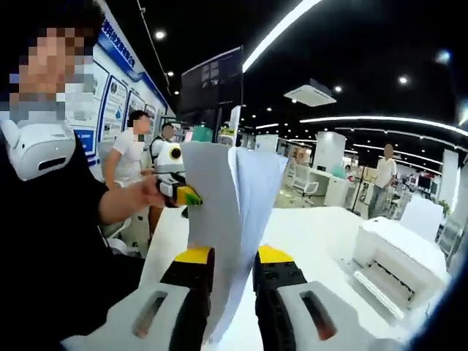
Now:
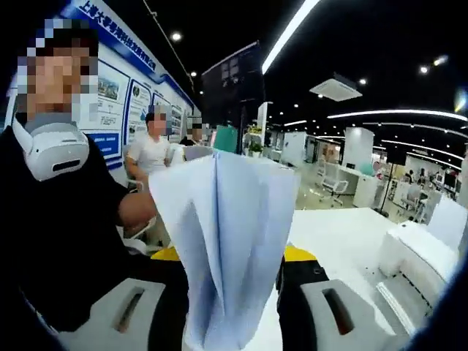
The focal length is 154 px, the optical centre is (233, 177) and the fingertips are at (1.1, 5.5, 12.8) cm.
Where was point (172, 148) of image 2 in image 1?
[158, 145]
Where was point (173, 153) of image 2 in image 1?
[160, 150]
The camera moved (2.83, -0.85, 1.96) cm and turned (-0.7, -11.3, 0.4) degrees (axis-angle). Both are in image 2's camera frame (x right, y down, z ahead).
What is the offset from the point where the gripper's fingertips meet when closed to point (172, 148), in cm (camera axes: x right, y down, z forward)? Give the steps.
In image 1: (158, 145)
Lens distortion: too large to triangulate
Estimated depth ~ 30.6 cm
Right of the camera ~ -13.0 cm
Down from the camera ~ -6.2 cm
Offset = (right, down, depth) - fingertips = (-13.0, -6.2, 30.6) - (1.1, 5.5, 12.8) = (-14.1, -11.7, 17.8) cm
Would closing now pinch that exact spot? no
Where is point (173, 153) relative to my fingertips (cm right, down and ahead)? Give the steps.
In image 1: (160, 150)
Lens distortion: too large to triangulate
Estimated depth ~ 30.1 cm
Right of the camera ~ -12.4 cm
Down from the camera ~ -5.0 cm
Offset = (right, down, depth) - fingertips = (-12.4, -5.0, 30.1) - (1.1, 5.5, 12.8) = (-13.5, -10.5, 17.3) cm
Would closing now pinch that exact spot? no
